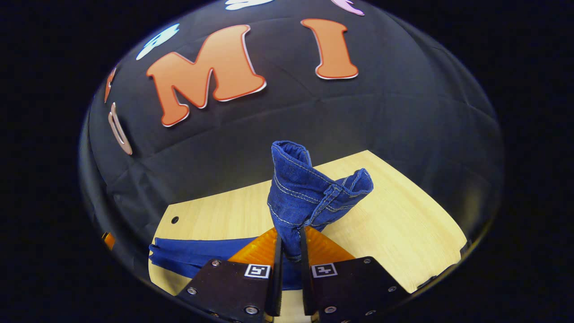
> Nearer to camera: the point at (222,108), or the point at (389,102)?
I'd say the point at (222,108).
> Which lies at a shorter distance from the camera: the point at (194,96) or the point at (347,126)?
the point at (194,96)
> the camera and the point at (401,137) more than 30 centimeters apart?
Yes.
